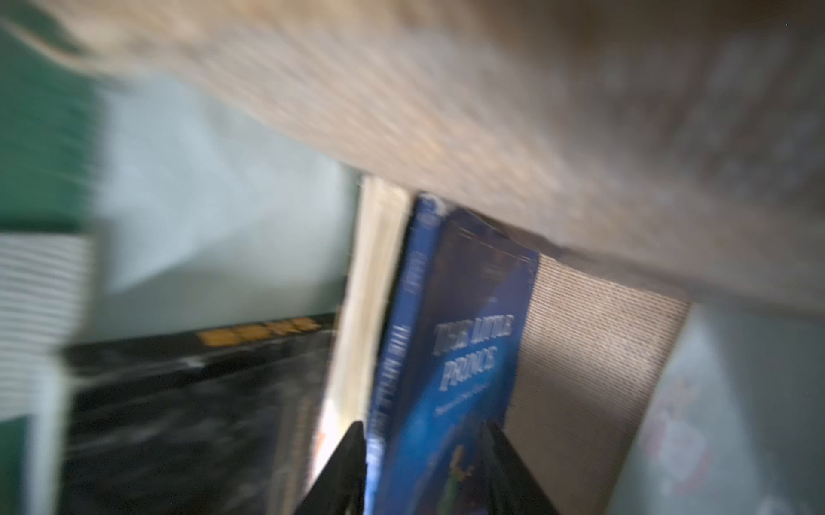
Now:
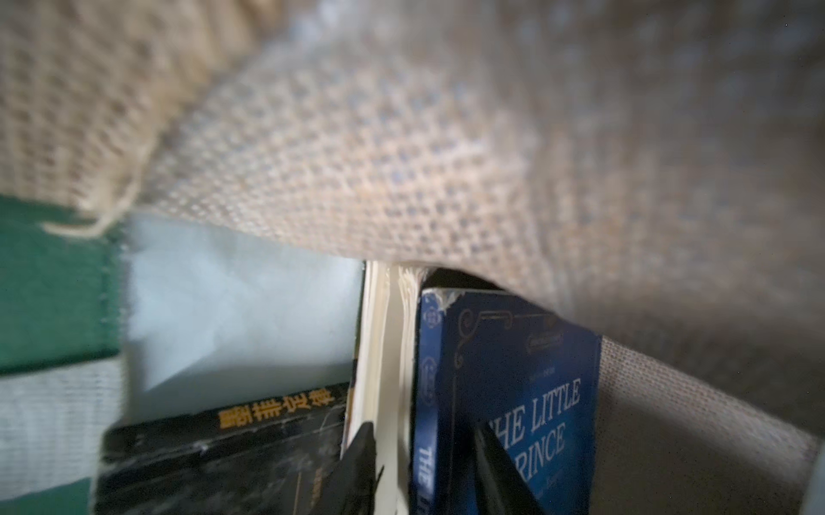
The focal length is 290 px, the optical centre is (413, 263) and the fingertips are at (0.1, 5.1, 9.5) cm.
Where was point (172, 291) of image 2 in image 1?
[154, 161]
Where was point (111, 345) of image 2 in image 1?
[72, 216]
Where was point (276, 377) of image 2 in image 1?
[259, 298]
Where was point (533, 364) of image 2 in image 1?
[483, 288]
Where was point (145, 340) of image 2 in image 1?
[116, 221]
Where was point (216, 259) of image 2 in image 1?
[206, 131]
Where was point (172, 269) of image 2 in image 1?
[158, 132]
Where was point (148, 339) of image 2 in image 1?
[121, 221]
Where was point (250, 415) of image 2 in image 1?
[236, 336]
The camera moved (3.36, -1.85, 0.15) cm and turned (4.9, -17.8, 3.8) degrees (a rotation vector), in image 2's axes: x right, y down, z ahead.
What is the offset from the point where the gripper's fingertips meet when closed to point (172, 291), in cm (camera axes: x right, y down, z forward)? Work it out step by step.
In image 1: (154, 161)
Lens distortion: small
Corrected for the turn = (154, 161) rotated by (-4.9, 17.8, -3.8) degrees = (284, 215)
Parallax in x = 284 - 172 = 112 px
Pixels from centre = 284 - 413 = -129 px
Depth = (focal length * move right - pixels from centre * move ahead) / parallax = (290 * 3.36 - (-129) * 0.15) / 112 = (974.4 - (-19.35)) / 112 = 993.75 / 112 = 8.9 cm
Right of the camera = (x - centre x) * depth / focal length = (172 - 413) * 8.9 / 290 = -7.4 cm
Down from the camera = (y - centre y) * depth / focal length = (291 - 263) * 8.9 / 290 = 0.9 cm
Offset = (right, down, depth) - fingertips = (-7.4, 0.9, 8.9) - (0.1, 5.1, 9.5) = (-7.5, -4.2, -0.6) cm
Is that point where the fingertips would close? no
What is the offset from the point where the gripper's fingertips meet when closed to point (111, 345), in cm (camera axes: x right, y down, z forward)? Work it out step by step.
In image 1: (72, 216)
Lens distortion: small
Corrected for the turn = (72, 216) rotated by (-4.9, 17.8, -3.8) degrees = (233, 264)
Parallax in x = 233 - 111 = 122 px
Pixels from centre = 233 - 413 = -180 px
Depth = (focal length * move right - pixels from centre * move ahead) / parallax = (290 * 3.36 - (-180) * 0.15) / 122 = (974.4 - (-27)) / 122 = 1001.4 / 122 = 8.2 cm
Right of the camera = (x - centre x) * depth / focal length = (111 - 413) * 8.2 / 290 = -8.5 cm
Down from the camera = (y - centre y) * depth / focal length = (345 - 263) * 8.2 / 290 = 2.3 cm
Offset = (right, down, depth) - fingertips = (-8.5, 2.3, 8.2) - (0.1, 5.1, 9.5) = (-8.6, -2.8, -1.3) cm
Is that point where the fingertips would close? no
